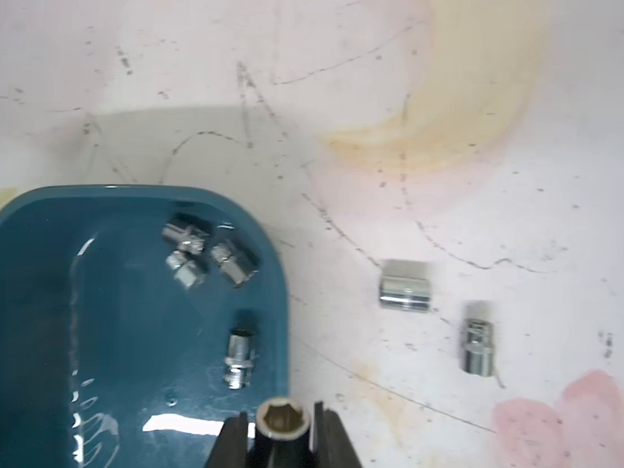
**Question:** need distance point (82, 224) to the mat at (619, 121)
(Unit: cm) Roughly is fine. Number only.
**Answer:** 32

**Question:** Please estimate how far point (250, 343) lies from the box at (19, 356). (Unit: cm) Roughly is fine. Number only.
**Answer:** 13

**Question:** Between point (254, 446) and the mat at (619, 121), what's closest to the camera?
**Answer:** point (254, 446)

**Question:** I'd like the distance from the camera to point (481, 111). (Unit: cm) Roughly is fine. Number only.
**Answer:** 23

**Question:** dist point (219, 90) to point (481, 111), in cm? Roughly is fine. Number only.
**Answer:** 16

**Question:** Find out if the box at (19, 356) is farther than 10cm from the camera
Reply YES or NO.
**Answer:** YES

